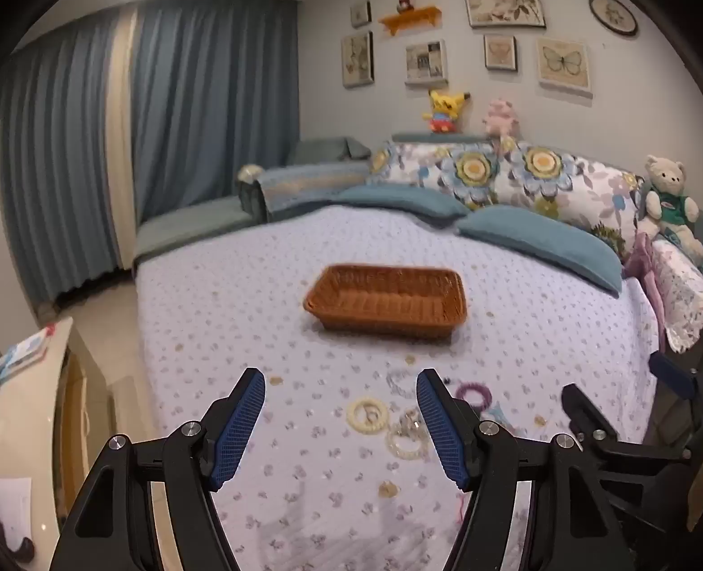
The spot at pixel (359, 223) — depth? -> 105.8cm
Seen from the camera, which is farther off, the spot at pixel (407, 104) or the spot at pixel (521, 461)? -> the spot at pixel (407, 104)
Find the depth of the spot at pixel (248, 428). -> 8.9cm
I need to know if the spot at pixel (336, 238) is closer than 57cm to the camera. True or false? -> false
please estimate depth for the spot at pixel (115, 376) -> 92.3cm
Please report the distance between the lens and the spot at pixel (503, 345). -> 44.3cm
